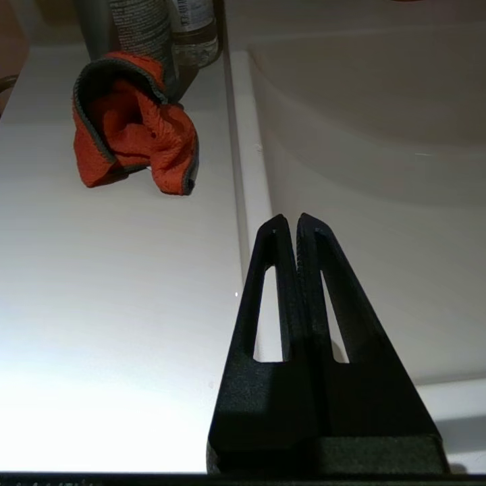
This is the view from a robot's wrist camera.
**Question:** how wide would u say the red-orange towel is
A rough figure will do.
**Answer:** 97 millimeters

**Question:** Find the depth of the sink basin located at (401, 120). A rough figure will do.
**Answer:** 451 millimeters

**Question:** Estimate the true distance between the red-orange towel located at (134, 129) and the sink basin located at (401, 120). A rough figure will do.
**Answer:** 269 millimeters

